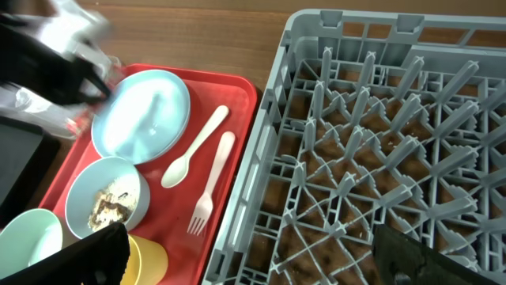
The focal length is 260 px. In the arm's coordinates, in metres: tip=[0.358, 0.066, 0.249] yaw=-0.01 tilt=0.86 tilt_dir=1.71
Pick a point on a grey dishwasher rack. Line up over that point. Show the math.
Grey dishwasher rack: at (273, 170)
Spot straight below the gripper: (284, 249)
Error right in the picture ≈ -0.011 m
Error up in the picture ≈ 0.102 m
Picture right, in the arm's axes = (cos(yaw), sin(yaw)) = (cos(-0.01), sin(-0.01)) = (1.000, -0.010)
Picture up, in the arm's axes = (-sin(yaw), cos(yaw)) = (0.010, 1.000)
Move = error right · picture right + error up · picture up = -0.011 · (1.000, -0.010) + 0.102 · (0.010, 1.000) = (-0.010, 0.102) m
New position = tip + move = (0.358, 0.066) + (-0.010, 0.102) = (0.348, 0.168) m
Distance to move = √((-0.010)² + 0.102²) = 0.102 m
Already lined up (within 0.02 m)? 0.102 ≥ 0.02, so no
